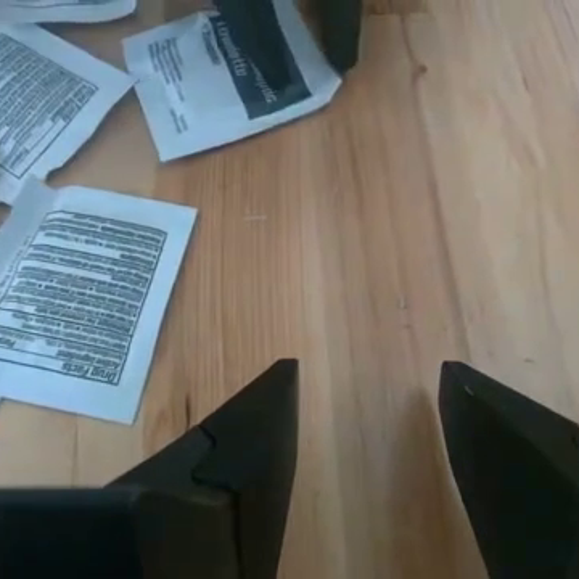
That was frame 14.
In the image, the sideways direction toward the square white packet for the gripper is left.
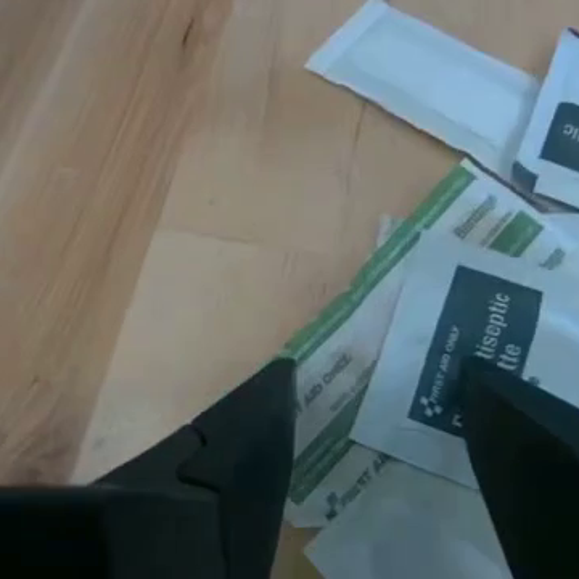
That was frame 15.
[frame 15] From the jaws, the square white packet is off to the right as seen in the photo.
